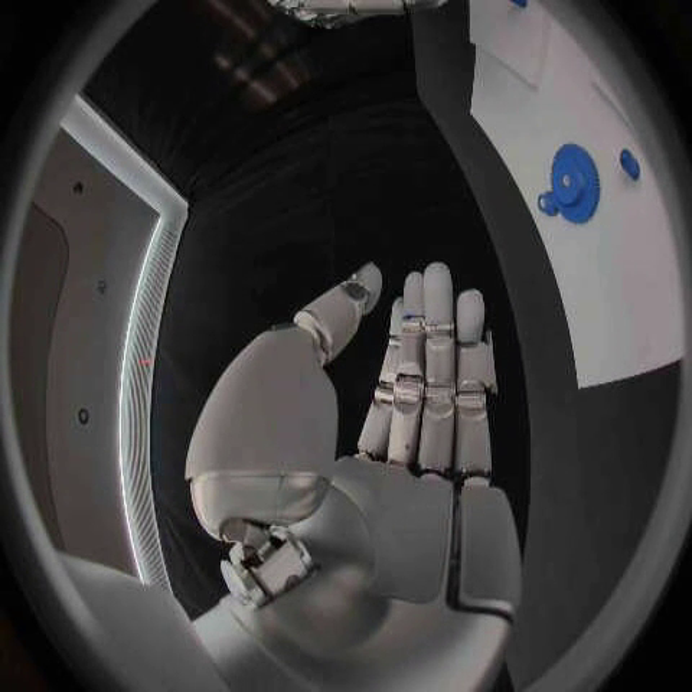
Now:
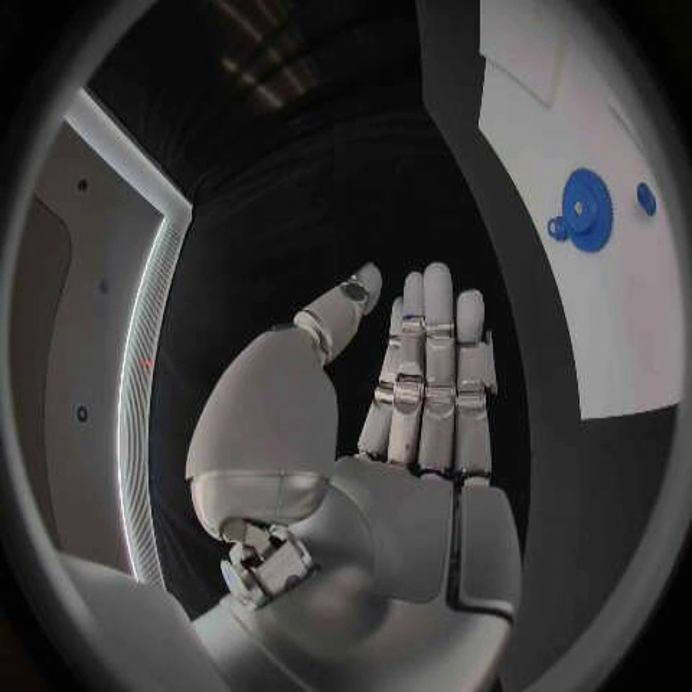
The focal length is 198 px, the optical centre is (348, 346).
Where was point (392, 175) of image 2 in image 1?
[388, 165]
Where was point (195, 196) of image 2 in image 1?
[191, 194]
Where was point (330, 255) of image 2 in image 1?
[327, 247]
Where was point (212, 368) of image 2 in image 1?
[212, 364]
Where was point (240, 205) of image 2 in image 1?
[236, 201]
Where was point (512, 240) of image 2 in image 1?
[507, 223]
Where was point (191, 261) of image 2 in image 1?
[188, 259]
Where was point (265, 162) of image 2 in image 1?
[261, 157]
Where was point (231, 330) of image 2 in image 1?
[230, 326]
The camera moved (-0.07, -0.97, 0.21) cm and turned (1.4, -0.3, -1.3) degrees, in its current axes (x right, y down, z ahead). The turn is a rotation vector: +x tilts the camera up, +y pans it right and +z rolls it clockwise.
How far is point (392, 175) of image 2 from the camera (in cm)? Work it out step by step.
Match in image 1: (388, 165)
Lens distortion: too large to triangulate
Depth ≈ 69.2 cm
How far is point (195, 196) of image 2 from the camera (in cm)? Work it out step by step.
Match in image 1: (191, 194)
Lens distortion: too large to triangulate
Depth ≈ 125.2 cm
